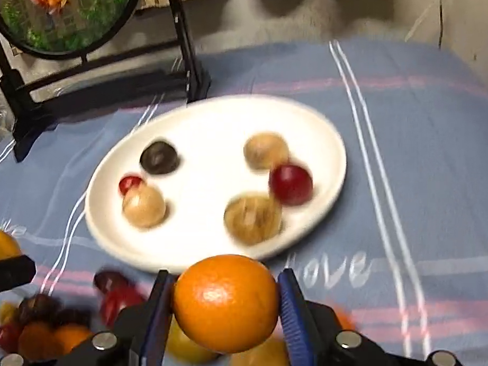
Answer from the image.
Question: With respect to the black stand at (x=34, y=117), what is the relative position of the white plate at (x=210, y=131) along the camera's left/right, up/down and forward/back axes? Report lengths in millimeters.
Answer: right 348 millimeters, down 73 millimeters, back 141 millimeters

Question: Is the tangerine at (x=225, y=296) less wide than 20 millimeters? Yes or no?
Answer: no

Question: Which way must the black stand at (x=34, y=117) move to reach the blue cloth at (x=457, y=241), left or right?
Answer: right

